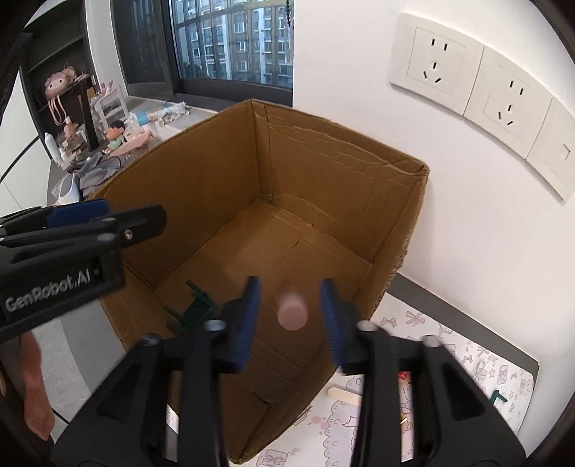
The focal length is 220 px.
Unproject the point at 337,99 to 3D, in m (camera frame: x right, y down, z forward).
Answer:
(0.059, -0.155, 0.233)

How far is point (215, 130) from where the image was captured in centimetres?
28.4

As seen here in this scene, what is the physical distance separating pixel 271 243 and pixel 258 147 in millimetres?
169

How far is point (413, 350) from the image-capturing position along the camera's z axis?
65 mm

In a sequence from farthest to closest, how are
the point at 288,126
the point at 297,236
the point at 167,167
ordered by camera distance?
the point at 297,236 > the point at 288,126 > the point at 167,167

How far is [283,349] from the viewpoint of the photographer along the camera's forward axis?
27.8cm

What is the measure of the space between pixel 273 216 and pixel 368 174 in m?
0.21

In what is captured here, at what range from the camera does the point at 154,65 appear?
62.3cm

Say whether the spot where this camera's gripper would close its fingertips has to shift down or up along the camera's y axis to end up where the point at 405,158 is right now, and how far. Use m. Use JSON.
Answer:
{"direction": "up", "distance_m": 0.113}

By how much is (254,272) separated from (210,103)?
0.55 m

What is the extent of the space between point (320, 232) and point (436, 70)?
32.1 centimetres

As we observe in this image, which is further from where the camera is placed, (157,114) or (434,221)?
(157,114)

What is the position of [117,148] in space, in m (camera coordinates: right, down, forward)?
(-0.708, -0.324, 0.669)

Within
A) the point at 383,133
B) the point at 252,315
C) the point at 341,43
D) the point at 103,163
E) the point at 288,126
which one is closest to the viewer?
the point at 252,315

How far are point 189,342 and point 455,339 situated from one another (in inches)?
16.73

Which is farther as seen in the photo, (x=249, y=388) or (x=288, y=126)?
(x=288, y=126)

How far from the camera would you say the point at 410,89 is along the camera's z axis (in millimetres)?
169

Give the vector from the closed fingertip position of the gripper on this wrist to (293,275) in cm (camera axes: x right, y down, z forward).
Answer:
(0.5, 4.1, 22.2)

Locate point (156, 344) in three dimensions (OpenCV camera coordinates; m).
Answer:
(-0.047, 0.042, 0.060)

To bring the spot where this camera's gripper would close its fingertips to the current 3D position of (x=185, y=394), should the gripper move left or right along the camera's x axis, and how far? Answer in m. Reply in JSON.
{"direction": "left", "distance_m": 0.029}

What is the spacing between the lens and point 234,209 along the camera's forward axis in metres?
0.41

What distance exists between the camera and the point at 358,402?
228mm

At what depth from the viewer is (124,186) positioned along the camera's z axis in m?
0.21

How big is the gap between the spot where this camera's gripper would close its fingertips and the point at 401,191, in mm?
194

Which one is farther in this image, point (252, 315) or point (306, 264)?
point (306, 264)

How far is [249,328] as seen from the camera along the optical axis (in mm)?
82

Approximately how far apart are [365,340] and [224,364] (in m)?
0.05
